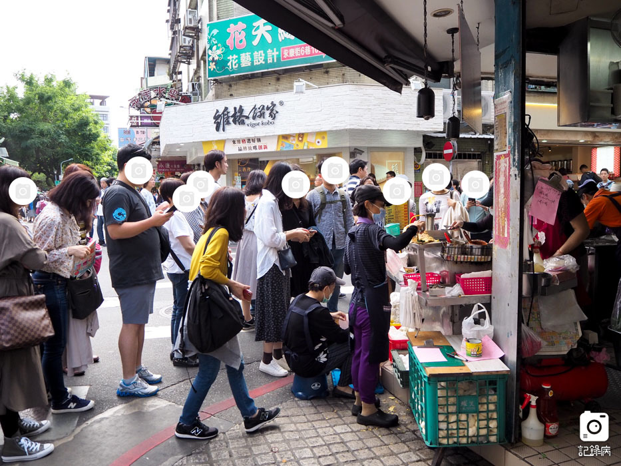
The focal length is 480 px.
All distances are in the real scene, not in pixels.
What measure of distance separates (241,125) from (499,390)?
1627cm

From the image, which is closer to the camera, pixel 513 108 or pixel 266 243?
pixel 513 108

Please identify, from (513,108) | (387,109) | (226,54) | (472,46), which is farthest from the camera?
(226,54)

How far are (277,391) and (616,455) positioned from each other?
2.68m

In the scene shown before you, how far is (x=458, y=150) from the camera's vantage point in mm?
19312

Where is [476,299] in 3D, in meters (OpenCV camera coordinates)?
(1.21, 0.49, 3.46)

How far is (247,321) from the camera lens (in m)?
6.10

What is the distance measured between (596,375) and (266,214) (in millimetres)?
3034

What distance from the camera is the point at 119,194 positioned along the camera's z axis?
13.4 ft

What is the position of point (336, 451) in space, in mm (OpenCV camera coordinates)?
(184, 1551, 3377)

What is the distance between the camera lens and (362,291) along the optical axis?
3.75 metres

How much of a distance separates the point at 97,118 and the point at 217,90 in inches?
792

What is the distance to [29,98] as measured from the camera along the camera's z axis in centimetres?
3400

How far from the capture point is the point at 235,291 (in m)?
3.59

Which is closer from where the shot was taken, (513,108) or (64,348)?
(513,108)

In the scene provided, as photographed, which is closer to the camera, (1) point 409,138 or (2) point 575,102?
(2) point 575,102

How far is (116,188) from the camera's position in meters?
4.14

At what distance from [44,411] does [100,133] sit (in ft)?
124

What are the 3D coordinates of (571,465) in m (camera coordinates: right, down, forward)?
(1.58, 1.40, 2.88)

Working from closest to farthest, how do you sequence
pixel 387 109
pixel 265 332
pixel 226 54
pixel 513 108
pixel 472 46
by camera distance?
1. pixel 513 108
2. pixel 472 46
3. pixel 265 332
4. pixel 387 109
5. pixel 226 54

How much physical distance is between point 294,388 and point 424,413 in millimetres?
1519

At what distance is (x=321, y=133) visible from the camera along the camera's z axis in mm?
16969

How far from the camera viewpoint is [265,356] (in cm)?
487
